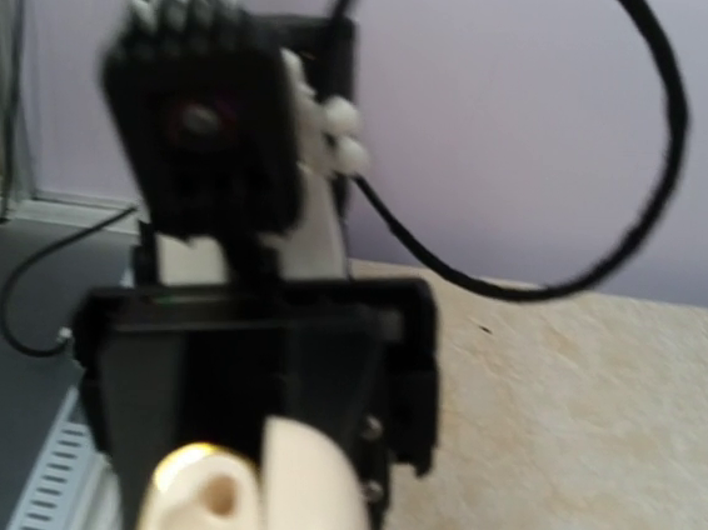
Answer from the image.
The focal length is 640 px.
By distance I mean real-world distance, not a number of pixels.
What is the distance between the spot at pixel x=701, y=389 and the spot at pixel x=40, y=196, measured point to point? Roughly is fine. 75 cm.
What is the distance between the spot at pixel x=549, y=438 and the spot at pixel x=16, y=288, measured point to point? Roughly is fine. 51 cm.
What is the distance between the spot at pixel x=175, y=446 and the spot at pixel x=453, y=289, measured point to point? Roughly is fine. 56 cm.
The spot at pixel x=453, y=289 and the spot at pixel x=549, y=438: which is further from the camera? The spot at pixel x=453, y=289.
